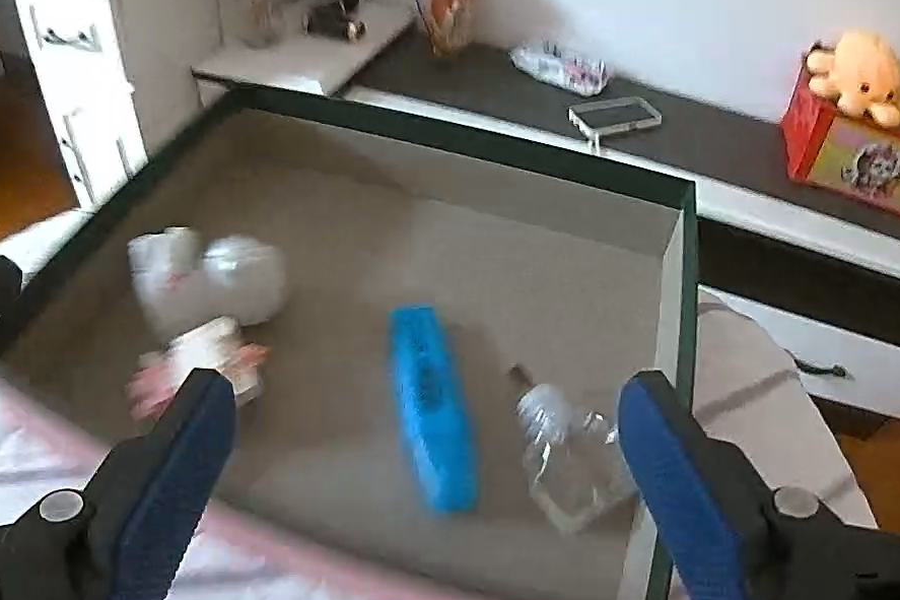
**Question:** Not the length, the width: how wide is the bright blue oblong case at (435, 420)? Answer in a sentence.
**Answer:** That'd be about 29 mm.

